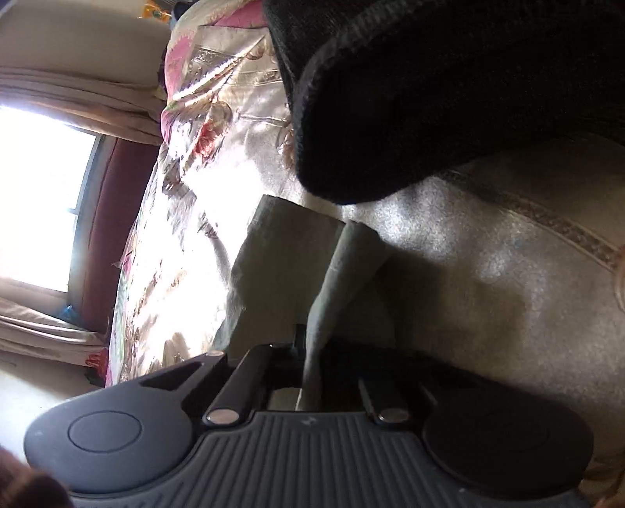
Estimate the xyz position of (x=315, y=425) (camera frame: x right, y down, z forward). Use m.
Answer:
(0.002, 0.034, 0.054)

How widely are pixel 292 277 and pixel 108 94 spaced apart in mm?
2109

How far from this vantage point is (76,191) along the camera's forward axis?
172.3cm

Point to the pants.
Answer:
(340,269)

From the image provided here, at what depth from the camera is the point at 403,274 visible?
104mm

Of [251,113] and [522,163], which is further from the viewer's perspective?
[251,113]

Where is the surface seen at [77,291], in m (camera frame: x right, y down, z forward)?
(-1.919, 0.245, 1.870)

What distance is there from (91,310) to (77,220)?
0.733 m

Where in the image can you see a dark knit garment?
[429, 97]

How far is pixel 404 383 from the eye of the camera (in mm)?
71

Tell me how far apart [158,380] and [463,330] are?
0.303ft

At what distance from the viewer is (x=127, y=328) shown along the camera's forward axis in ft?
2.235

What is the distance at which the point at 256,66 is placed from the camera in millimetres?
258

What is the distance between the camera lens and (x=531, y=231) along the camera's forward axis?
0.067 meters

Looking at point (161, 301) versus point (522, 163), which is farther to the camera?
point (161, 301)

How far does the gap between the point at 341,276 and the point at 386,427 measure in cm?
4.9

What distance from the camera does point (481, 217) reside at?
83mm

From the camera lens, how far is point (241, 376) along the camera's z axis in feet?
0.235
